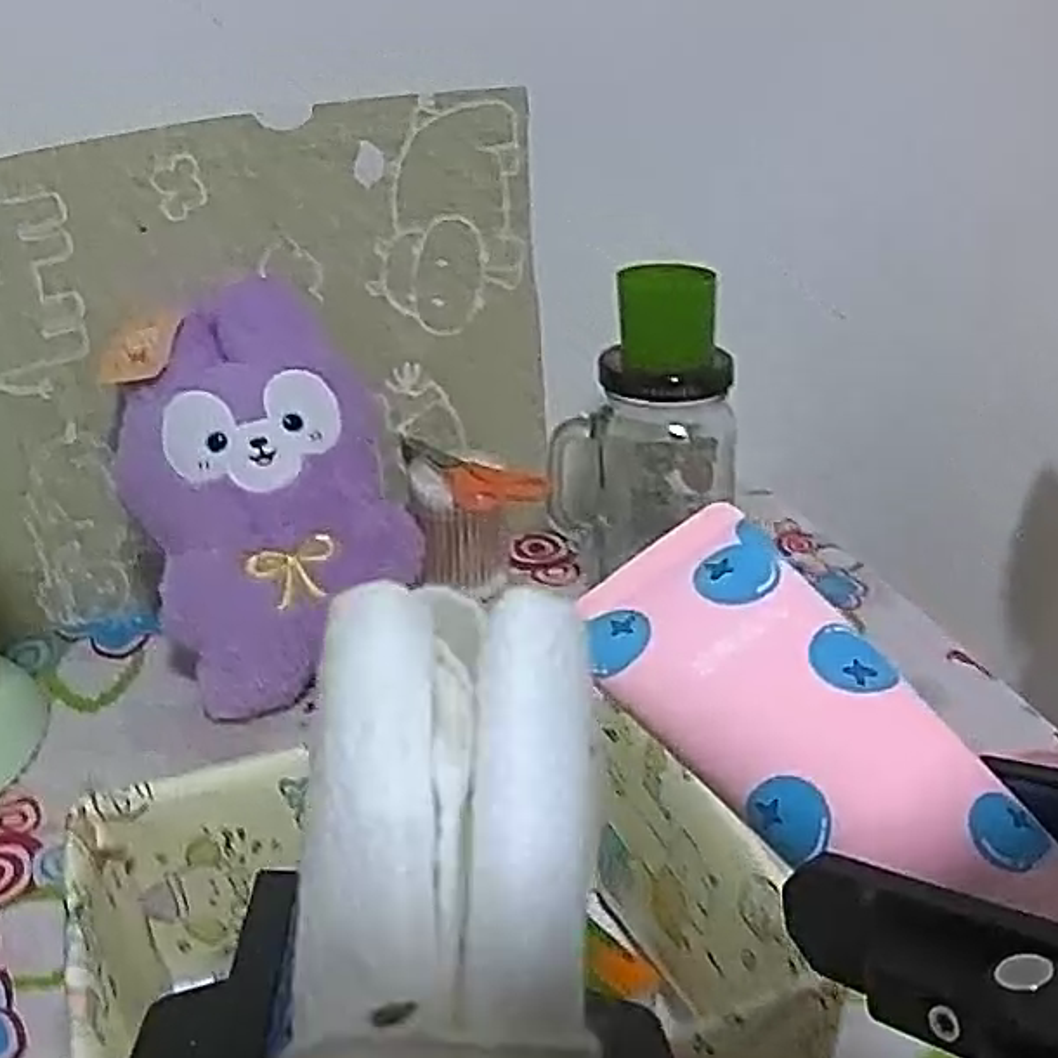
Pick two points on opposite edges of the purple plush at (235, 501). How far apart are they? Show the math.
Physical span ≈ 12.6 cm
Opposite edges: (146, 531), (378, 454)
Span in pixels = √((378 − 146)² + (531 − 454)²) = 244 px
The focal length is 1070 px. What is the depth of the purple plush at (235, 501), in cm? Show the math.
Depth = focal length × physical span ÷ span in pixels = 1070 × 12.6 ÷ 244 = 55.3 cm
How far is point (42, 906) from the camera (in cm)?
43.8
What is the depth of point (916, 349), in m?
0.71
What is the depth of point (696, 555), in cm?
18.3
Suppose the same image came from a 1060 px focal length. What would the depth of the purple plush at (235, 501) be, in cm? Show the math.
Depth = focal length × physical span ÷ span in pixels = 1060 × 12.6 ÷ 244 = 54.7 cm
